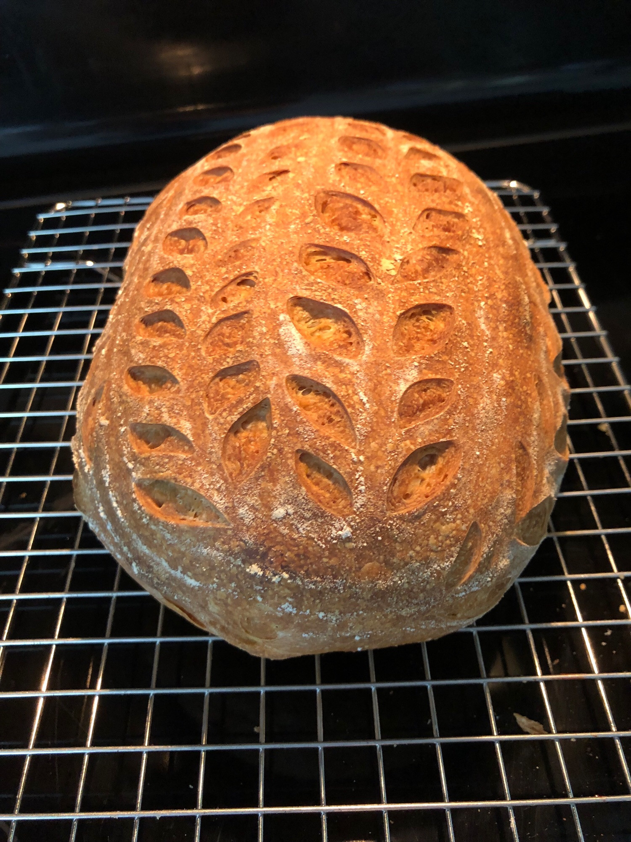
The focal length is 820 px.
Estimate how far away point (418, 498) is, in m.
0.28
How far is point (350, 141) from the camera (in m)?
0.36
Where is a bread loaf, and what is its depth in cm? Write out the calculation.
Location: (324, 395)
Edge pixels: (299, 651), (350, 121)
Size in pixels = √((350 − 299)² + (651 − 121)²) = 532 px
Actual size ≈ 19.5 cm
Distance = focal length × actual size / size in pixels = 820 × 19.5 / 532 = 30.1 cm
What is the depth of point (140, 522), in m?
0.30
